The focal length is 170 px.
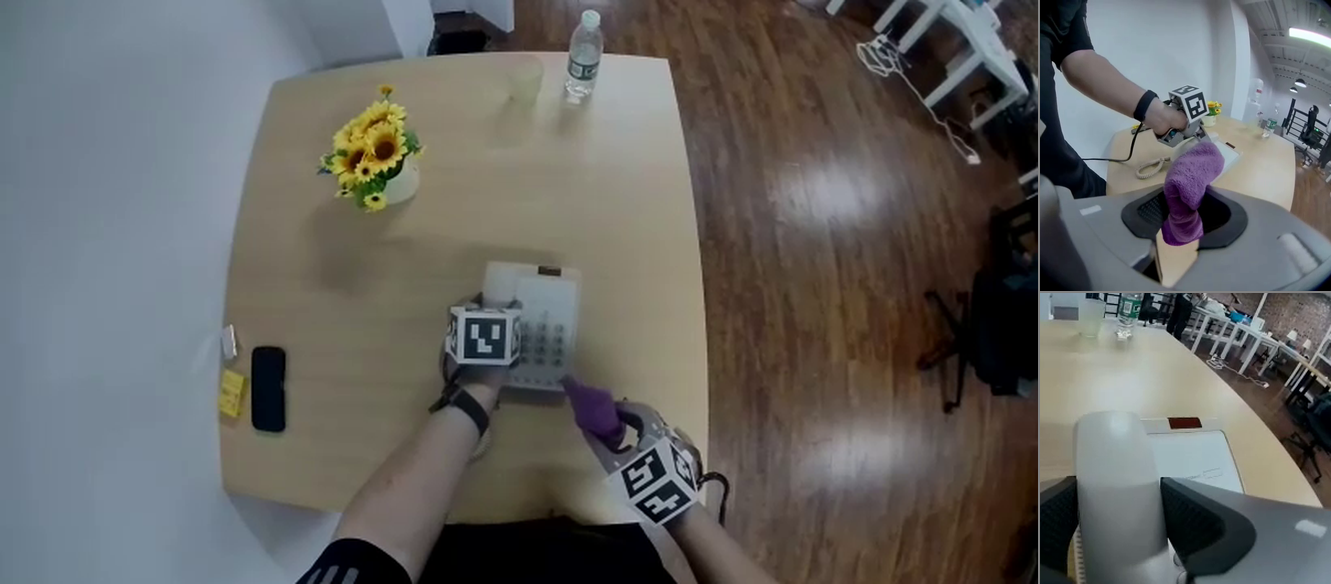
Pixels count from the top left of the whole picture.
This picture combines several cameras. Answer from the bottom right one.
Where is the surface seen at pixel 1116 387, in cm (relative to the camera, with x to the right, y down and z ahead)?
(-11.7, -8.9, 26.6)

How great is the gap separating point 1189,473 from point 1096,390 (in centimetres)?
20.1

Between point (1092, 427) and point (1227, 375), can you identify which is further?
point (1227, 375)

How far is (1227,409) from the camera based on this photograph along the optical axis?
0.383 meters

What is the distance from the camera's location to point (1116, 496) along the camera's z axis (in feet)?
0.289

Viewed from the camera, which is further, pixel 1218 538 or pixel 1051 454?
pixel 1051 454

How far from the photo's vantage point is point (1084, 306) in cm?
28.9

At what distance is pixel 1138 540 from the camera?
84 millimetres

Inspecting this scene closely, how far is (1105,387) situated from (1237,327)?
3280 millimetres

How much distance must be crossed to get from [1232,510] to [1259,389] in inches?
131.93

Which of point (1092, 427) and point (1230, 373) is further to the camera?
point (1230, 373)

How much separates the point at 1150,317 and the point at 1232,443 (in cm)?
271.9

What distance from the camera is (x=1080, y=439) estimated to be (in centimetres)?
9.4

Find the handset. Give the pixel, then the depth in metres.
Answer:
(1112, 455), 0.096 metres

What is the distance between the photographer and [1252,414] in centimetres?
41.6

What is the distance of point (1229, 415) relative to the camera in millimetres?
365

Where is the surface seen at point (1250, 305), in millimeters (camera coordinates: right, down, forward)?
(2048, -3334, 3839)

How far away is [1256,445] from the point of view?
342 millimetres
